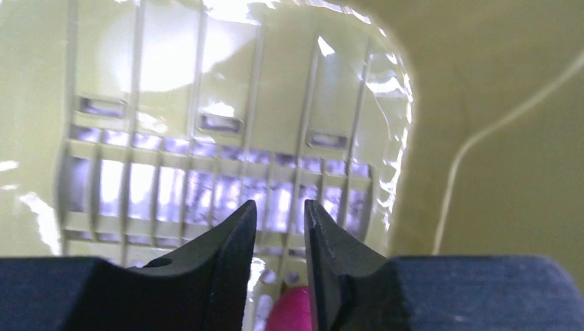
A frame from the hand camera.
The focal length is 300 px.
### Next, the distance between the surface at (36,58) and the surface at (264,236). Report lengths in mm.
152 mm

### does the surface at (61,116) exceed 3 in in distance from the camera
Yes

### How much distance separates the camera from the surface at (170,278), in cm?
4.4 cm

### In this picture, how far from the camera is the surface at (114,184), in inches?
6.5 in

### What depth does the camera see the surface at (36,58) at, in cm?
14.9 cm

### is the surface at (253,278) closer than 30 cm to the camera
Yes

